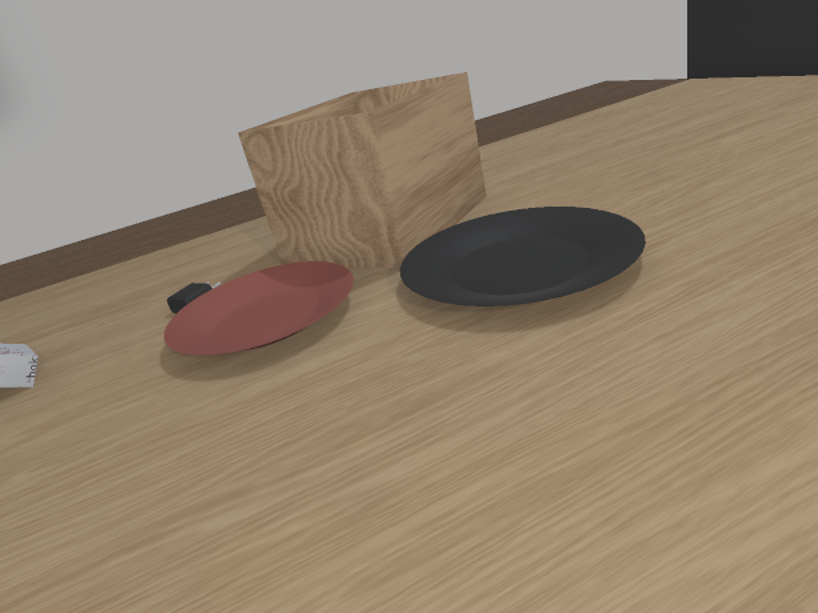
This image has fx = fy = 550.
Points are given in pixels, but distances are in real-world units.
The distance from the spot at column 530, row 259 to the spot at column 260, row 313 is 275 mm.
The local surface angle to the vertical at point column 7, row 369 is 0°.
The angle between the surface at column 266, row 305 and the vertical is 90°.
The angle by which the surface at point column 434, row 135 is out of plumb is 0°.
